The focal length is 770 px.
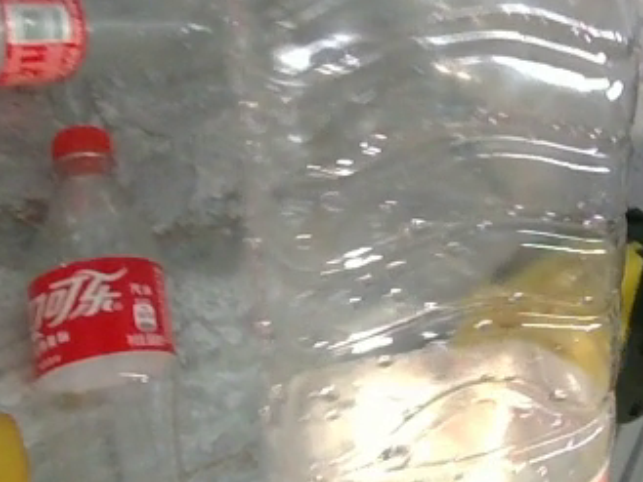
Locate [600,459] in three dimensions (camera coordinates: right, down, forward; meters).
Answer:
(0.051, 0.040, 0.139)

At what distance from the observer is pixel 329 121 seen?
0.109m

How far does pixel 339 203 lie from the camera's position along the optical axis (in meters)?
0.114

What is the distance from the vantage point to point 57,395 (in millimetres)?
388

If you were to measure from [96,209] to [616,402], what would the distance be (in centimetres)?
28.7

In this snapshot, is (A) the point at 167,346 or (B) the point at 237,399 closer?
(A) the point at 167,346

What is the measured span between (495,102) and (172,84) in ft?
1.437

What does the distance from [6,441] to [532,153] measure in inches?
3.18

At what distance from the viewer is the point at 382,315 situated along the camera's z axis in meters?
0.119

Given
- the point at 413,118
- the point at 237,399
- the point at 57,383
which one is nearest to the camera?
the point at 413,118

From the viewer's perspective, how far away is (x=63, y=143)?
434 mm

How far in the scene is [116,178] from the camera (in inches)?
17.75

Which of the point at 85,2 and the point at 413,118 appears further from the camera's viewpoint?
the point at 85,2

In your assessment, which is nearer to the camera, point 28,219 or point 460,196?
point 460,196

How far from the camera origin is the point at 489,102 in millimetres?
111

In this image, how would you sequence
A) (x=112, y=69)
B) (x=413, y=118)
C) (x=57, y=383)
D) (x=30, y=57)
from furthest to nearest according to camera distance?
(x=112, y=69) > (x=30, y=57) > (x=57, y=383) > (x=413, y=118)

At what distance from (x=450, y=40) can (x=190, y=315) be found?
0.367 m

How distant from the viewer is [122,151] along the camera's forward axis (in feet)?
1.548

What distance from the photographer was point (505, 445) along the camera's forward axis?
128 mm

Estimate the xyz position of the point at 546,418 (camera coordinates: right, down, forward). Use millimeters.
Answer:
(38, 30, 130)

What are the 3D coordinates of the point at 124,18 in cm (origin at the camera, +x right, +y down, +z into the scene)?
(-13.3, -15.1, 51.8)

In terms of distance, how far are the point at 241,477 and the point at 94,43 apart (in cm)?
27.9
